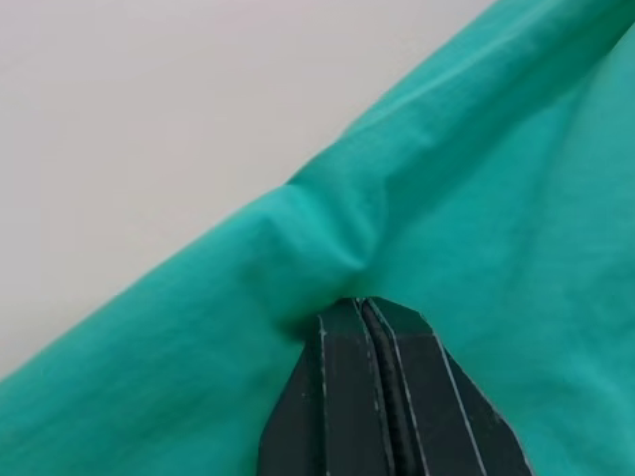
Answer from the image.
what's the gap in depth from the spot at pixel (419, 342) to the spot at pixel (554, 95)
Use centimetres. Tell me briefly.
Roughly 5 cm farther from the camera.

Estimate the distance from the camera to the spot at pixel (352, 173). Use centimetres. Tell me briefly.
10 cm or so.

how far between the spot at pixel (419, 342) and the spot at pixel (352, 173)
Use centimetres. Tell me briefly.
About 4 cm.

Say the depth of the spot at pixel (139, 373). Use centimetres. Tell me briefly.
I'd estimate 7 cm.

